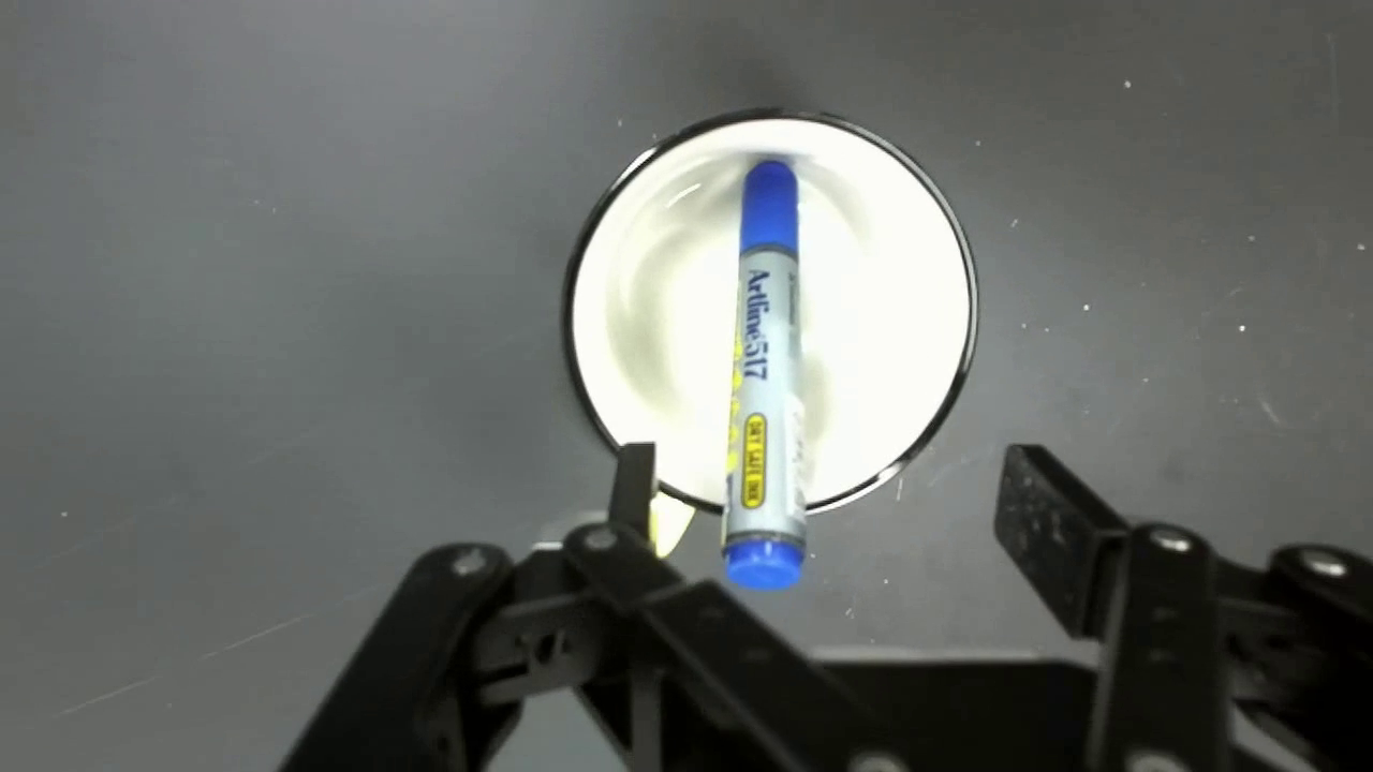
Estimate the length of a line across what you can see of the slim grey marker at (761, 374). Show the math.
Real size: about 1.5 cm
Opposite edges: (734, 374), (799, 376)
Size in the image = sqrt((799 - 734)^2 + (376 - 374)^2) = 65 px
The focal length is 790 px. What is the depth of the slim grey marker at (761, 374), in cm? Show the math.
Distance from the camera = focal length * real size / size in the image = 790 * 1.5 / 65 = 18.2 cm
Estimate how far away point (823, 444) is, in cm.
18.9
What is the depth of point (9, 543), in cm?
27.9
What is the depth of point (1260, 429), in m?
0.286
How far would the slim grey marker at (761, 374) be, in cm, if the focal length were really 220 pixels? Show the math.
Distance from the camera = focal length * real size / size in the image = 220 * 1.5 / 65 = 5.1 cm
